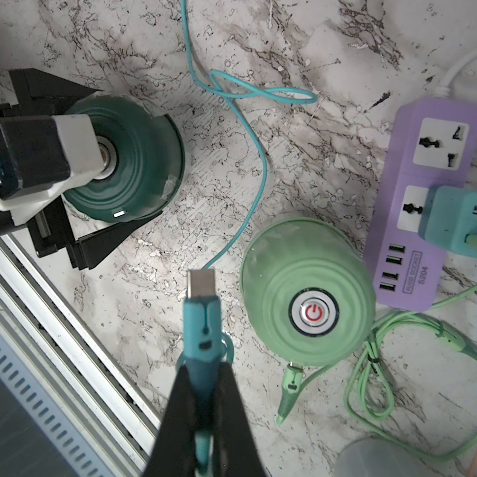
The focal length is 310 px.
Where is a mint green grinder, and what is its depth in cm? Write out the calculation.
Location: (307, 294)
Opposite edges: (254, 329), (375, 295)
Size in the image = √((375 − 254)² + (329 − 295)²) = 126 px
Physical size ≈ 7.5 cm
Distance = focal length × physical size / size in the image = 310 × 7.5 / 126 = 18.5 cm
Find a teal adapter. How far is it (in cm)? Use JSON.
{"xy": [462, 222], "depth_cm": 20.2}
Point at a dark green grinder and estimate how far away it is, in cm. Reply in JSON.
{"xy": [129, 164], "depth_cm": 19.4}
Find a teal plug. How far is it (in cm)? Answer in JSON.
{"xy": [202, 309], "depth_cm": 7.8}
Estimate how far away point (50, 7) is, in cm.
30.7
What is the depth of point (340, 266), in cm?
18.2
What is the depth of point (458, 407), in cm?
29.1
